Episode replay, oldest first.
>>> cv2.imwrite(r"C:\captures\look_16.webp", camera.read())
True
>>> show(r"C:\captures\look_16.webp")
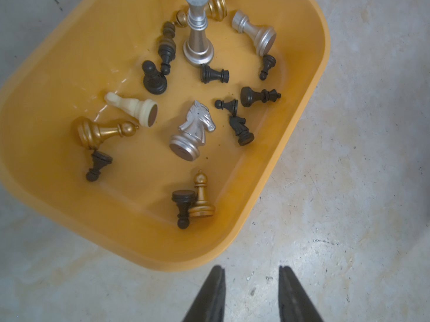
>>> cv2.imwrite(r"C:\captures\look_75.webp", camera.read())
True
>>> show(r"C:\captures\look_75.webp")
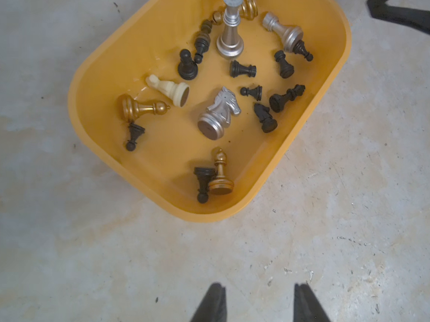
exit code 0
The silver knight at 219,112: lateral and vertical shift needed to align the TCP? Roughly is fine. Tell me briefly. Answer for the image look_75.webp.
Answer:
Adjust 1 in to the left and 0 in up.
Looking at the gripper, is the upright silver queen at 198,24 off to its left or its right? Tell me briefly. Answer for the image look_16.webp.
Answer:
From what I can see, left.
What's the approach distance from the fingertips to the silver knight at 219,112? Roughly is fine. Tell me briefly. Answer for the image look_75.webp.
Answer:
It's 7 in.
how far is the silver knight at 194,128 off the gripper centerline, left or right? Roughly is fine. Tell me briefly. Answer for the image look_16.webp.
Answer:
Looks like 2 in to the left.
